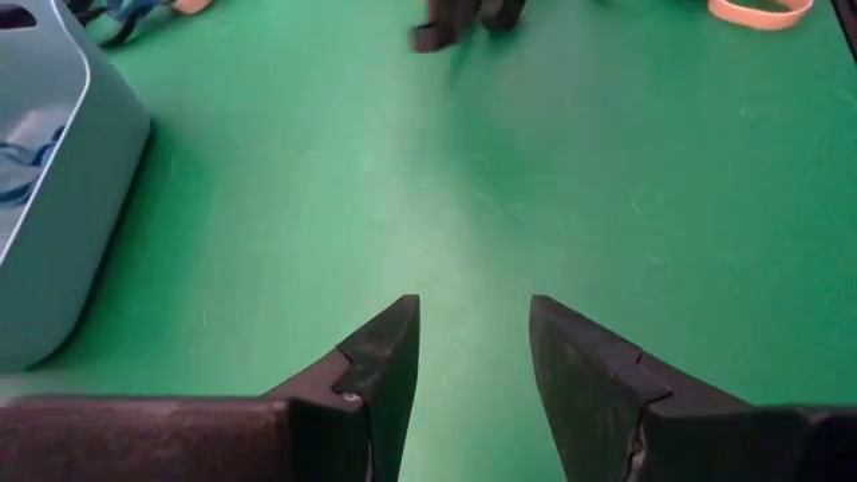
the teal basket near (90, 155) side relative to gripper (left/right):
Left.
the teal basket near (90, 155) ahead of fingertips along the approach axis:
21.1 cm.
